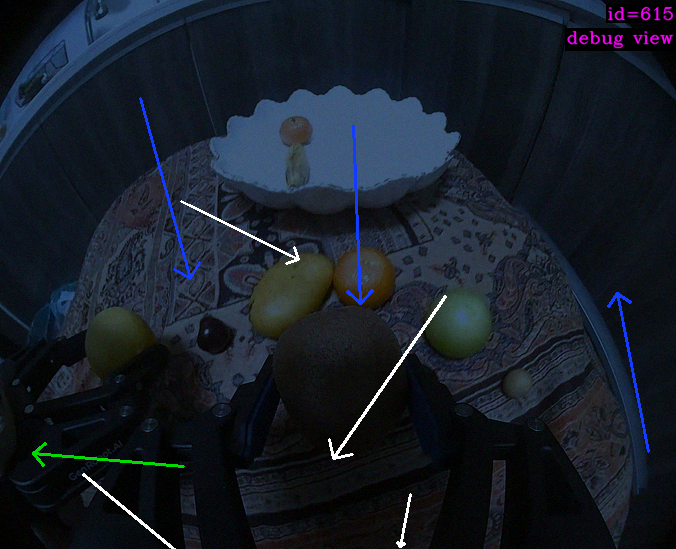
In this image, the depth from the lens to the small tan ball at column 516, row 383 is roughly 14.5 centimetres.
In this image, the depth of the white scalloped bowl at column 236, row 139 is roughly 27.5 centimetres.
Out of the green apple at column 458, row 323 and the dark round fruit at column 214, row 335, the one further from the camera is the dark round fruit.
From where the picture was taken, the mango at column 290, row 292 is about 17.3 centimetres away.
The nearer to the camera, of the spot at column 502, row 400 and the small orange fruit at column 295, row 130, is the spot at column 502, row 400.
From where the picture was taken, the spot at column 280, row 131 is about 30.6 centimetres away.
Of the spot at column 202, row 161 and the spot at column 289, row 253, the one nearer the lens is the spot at column 289, row 253.
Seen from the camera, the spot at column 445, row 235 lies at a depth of 23.4 centimetres.
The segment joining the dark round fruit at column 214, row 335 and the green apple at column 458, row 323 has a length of 16.8 centimetres.
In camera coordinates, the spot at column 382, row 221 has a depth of 24.8 centimetres.
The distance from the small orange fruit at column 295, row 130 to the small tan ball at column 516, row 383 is 37.1 centimetres.
